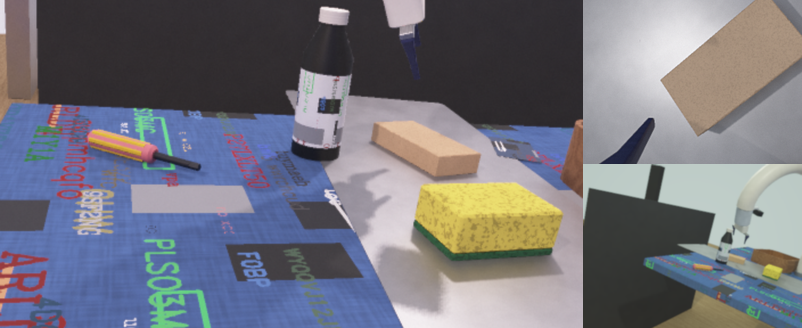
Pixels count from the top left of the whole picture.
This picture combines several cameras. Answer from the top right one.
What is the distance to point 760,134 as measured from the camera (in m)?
0.243

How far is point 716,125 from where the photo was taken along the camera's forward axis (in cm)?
26.0

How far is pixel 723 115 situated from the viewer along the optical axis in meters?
0.232

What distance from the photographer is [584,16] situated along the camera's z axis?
0.317 metres

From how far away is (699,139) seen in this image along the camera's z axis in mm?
268

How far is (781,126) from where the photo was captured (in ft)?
0.770
